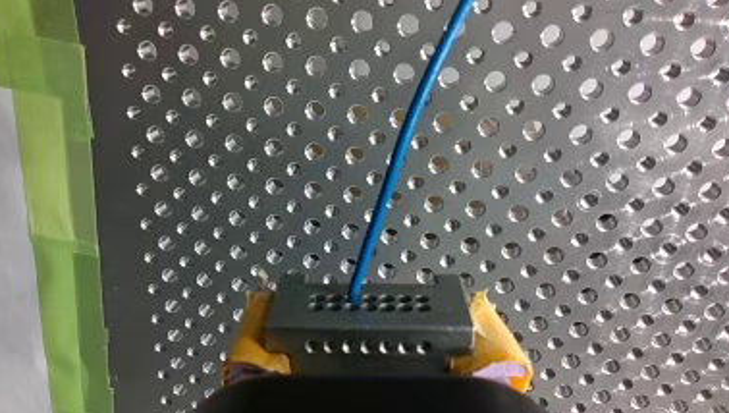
Prompt: Please give distance of the dark grey connector at pixel (369, 321) from the spot at pixel (64, 14). Answer in centimetres. Just the number.
Response: 24.0

Prompt: How long would a straight line from the spot at pixel (93, 228) to the spot at pixel (303, 178) be in centimetres? Just the number.
Response: 12.4

Prompt: What depth does the camera see the spot at pixel (64, 14) at in centimetres? Just the number.
Response: 27.3

Prompt: does the camera sit more than 40 centimeters from the spot at pixel (303, 178)
Response: Nope.

Prompt: Guess how far the dark grey connector at pixel (369, 321) is from the lens. Answer in centimetres. Just the number.
Response: 11.4

Prompt: Please report the distance between the lens and the spot at pixel (510, 110). Answer in centimetres. Just the number.
Response: 26.2

Prompt: Guess how far the spot at pixel (643, 37) is from the lens. Answer in centimetres. Just the number.
Response: 24.2

Prompt: Check whether the spot at pixel (93, 228) lies at a greater depth than the spot at pixel (621, 192).
Response: Yep.

